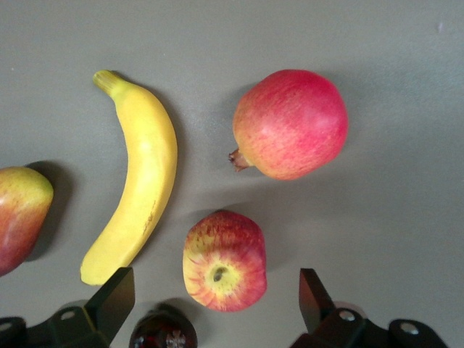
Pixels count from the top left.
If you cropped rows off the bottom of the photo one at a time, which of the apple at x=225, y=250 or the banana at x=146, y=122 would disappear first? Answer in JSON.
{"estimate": "the apple"}
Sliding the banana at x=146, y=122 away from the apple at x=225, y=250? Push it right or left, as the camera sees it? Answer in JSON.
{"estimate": "left"}
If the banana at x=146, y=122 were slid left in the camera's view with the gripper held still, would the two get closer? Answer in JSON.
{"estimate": "no"}
